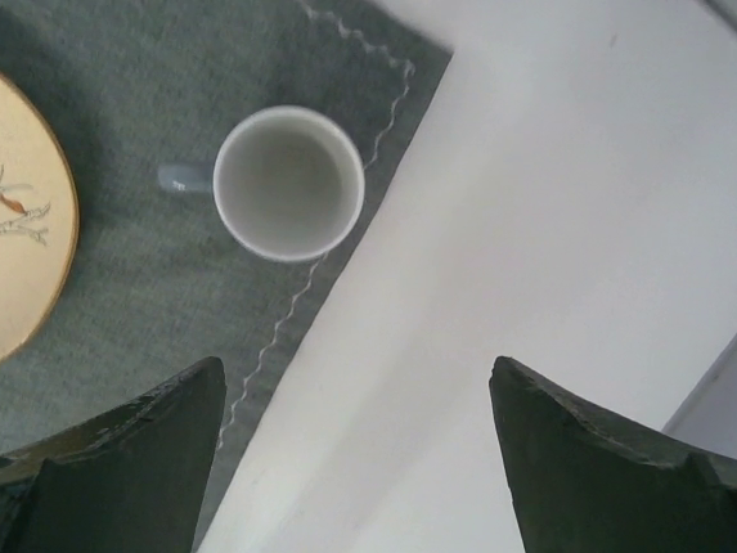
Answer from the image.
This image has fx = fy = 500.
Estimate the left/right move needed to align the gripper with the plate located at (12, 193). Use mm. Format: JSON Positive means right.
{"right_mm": -194}

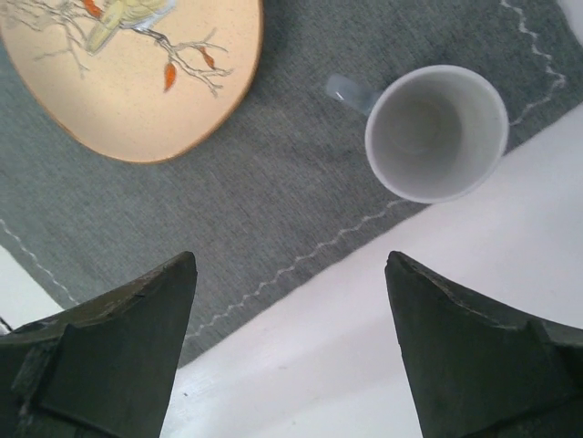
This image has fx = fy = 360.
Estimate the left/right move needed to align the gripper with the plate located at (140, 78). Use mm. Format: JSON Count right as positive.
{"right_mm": -117}

